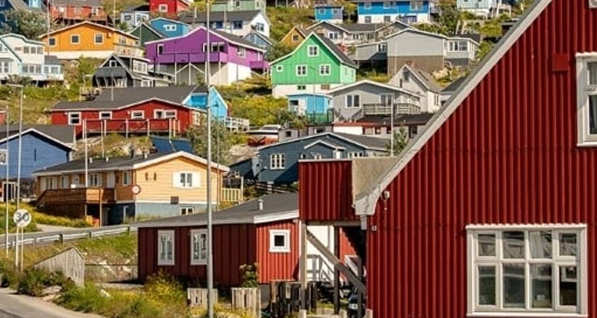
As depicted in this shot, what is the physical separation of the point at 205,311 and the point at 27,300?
33.0 feet

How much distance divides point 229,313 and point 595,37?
17073 millimetres

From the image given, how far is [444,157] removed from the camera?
3231 cm

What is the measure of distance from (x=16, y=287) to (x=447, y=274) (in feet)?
93.3

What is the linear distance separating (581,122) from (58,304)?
25135mm

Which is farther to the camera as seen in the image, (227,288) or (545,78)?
(227,288)

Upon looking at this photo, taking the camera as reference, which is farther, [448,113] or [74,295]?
[74,295]

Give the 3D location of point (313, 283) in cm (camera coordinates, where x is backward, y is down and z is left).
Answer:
(-4569, 351, -43)

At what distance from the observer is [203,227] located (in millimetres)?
58144

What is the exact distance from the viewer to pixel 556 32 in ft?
103

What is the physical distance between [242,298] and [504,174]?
1740 centimetres

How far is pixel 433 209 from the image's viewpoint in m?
32.3

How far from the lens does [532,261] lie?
31258mm

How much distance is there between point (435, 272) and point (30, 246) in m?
43.8

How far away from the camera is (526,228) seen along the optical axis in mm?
31361

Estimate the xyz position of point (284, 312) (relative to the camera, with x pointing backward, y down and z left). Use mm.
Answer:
(-43337, 4100, 378)

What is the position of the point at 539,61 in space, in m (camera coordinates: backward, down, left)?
(-31.37, -1.90, -4.67)

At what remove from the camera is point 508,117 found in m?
31.7

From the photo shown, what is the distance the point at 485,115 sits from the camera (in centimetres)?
3193

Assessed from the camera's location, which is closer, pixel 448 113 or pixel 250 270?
pixel 448 113

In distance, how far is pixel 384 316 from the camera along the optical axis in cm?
3265
